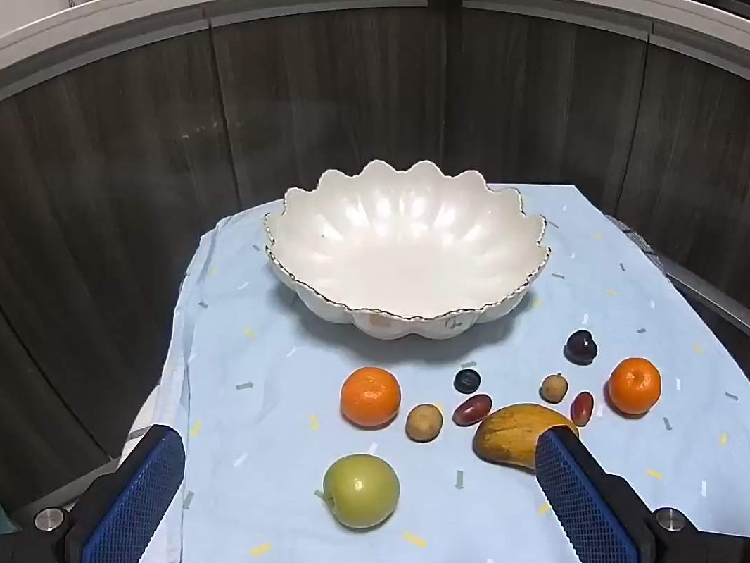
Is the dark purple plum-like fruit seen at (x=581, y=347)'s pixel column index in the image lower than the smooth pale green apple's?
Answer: No
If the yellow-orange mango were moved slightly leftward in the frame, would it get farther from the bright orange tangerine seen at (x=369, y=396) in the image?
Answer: No
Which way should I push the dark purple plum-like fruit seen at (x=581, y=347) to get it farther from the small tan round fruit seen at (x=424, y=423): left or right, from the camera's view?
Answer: Right
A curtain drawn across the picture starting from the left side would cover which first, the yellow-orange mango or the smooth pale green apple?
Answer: The smooth pale green apple
